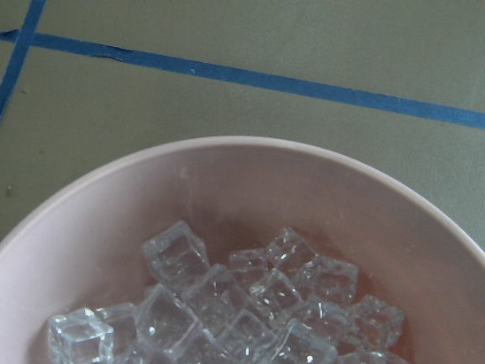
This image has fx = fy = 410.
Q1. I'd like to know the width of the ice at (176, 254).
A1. around 2.8 centimeters

